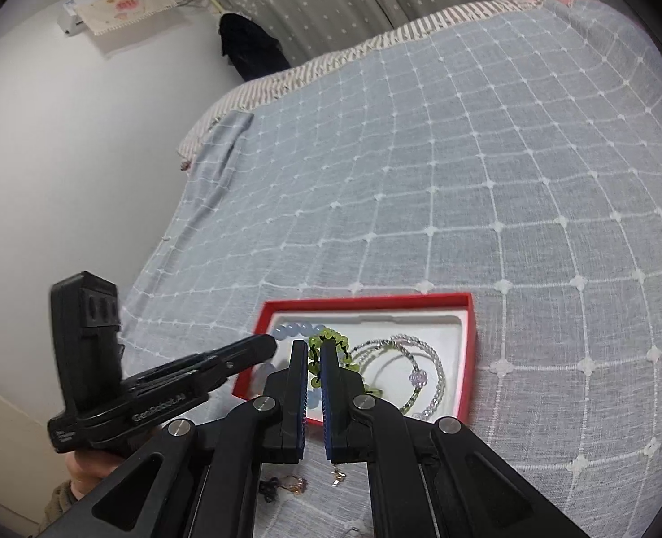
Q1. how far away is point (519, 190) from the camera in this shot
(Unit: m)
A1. Point (519, 190) sits about 0.247 meters away.

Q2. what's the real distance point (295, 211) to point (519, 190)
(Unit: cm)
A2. Straight line: 34.6 centimeters.

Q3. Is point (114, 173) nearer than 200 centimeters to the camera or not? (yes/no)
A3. yes

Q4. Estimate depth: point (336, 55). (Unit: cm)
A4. Estimated at 67.6 centimeters.

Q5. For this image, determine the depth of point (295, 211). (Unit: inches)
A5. Roughly 18.1 inches from the viewpoint.

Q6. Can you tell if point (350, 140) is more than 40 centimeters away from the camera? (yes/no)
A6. yes

